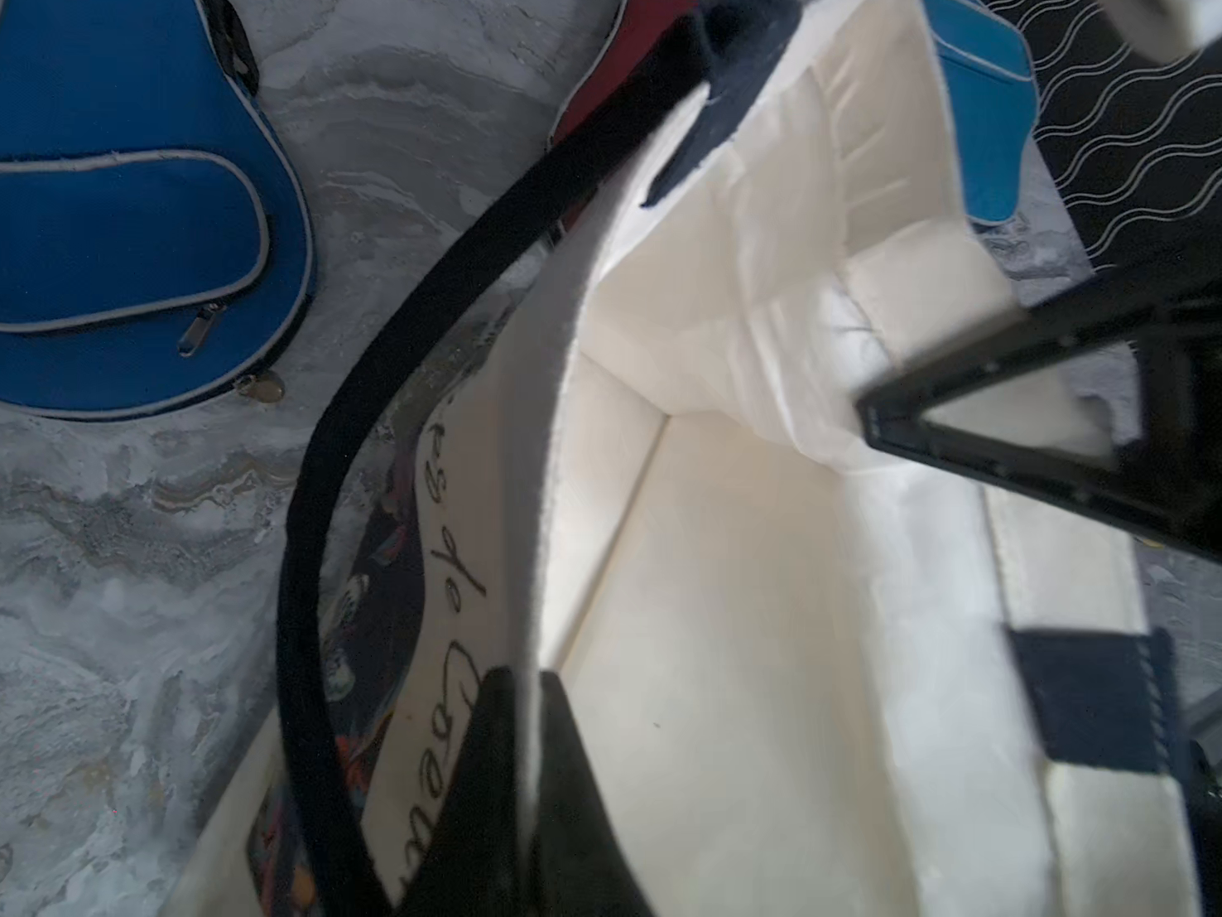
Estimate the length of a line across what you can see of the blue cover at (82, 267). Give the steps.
Real size ≈ 22.8 cm
Opposite edges: (10, 403), (207, 34)
Apparent size = sqrt((207 - 10)^2 + (403 - 34)^2) = 418 px
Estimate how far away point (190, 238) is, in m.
0.290
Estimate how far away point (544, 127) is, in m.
0.429
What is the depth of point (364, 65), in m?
0.400
